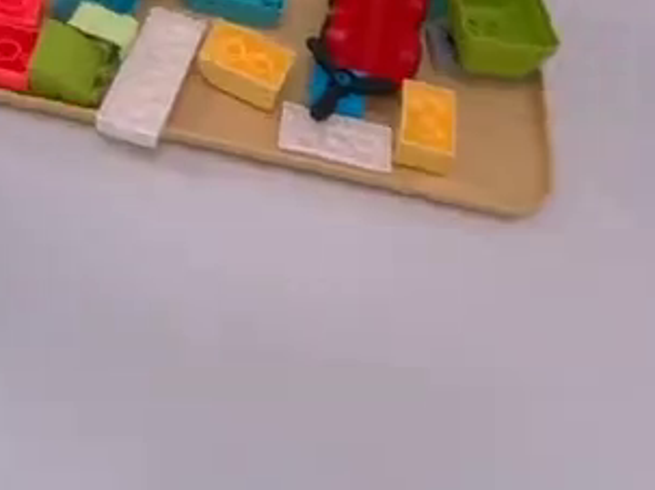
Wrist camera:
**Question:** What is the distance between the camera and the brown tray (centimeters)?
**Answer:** 50.8 cm

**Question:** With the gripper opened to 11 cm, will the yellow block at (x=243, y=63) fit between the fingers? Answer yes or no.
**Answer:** Yes

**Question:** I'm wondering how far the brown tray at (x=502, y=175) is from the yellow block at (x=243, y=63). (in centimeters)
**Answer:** 16.8 cm

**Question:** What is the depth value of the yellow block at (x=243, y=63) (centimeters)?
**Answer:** 47.9 cm

